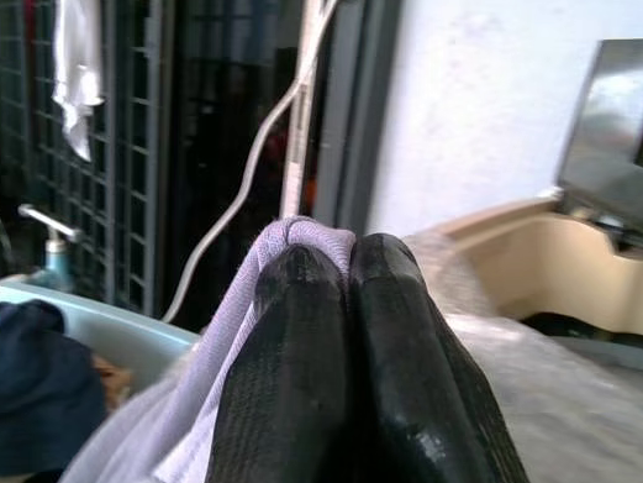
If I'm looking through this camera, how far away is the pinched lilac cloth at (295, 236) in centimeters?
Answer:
9.7 cm, roughly.
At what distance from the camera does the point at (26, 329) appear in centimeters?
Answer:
About 44.3 cm.
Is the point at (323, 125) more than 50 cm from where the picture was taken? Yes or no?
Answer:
yes
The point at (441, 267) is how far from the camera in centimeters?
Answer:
Around 30.2 cm.
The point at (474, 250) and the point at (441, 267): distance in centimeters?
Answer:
Around 6.8 cm, point to point.
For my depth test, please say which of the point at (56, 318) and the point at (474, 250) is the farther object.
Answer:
The point at (56, 318), I'd say.
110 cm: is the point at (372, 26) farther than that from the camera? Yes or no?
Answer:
no
